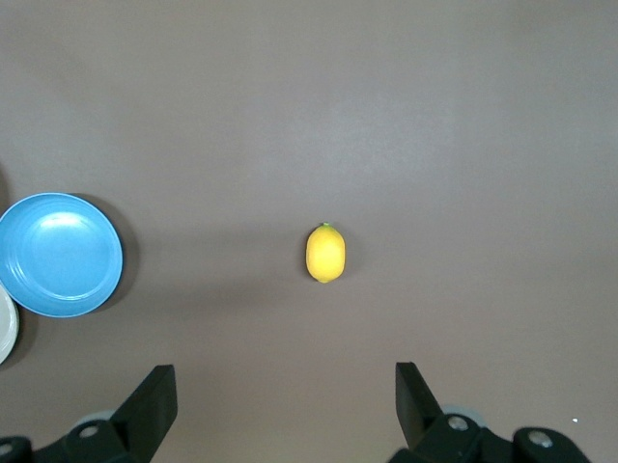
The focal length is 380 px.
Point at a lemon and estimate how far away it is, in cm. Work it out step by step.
Pixel: (324, 243)
Edge pixels: (325, 223), (325, 282)
Apparent size = 282 - 223 = 59 px
Real size ~ 9.0 cm
Distance = focal length * real size / apparent size = 380 * 9.0 / 59 = 58.0 cm
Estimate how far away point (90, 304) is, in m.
0.596
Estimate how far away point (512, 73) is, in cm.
57.8
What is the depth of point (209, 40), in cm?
56.1
